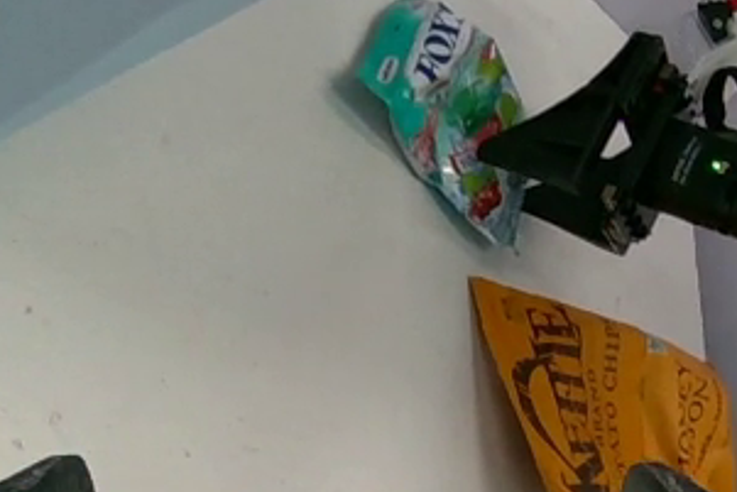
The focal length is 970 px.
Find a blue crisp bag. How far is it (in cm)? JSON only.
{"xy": [439, 74], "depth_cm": 58.1}
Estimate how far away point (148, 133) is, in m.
0.453
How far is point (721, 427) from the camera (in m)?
0.726
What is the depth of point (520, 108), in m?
0.660
